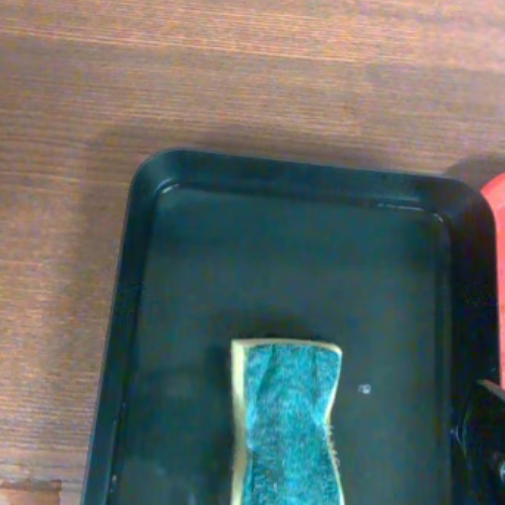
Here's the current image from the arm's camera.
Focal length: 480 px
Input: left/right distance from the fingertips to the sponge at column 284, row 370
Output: Best guess: 2.8 centimeters right.
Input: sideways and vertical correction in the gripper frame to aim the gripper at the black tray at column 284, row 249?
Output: Shift 3.2 centimeters right and 5.5 centimeters down.
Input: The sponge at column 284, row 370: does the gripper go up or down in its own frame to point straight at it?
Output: Shift down.
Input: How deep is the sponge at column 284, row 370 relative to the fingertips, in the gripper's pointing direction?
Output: 11.2 centimeters from the fingertips.
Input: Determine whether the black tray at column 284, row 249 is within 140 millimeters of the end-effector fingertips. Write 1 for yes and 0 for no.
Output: 0
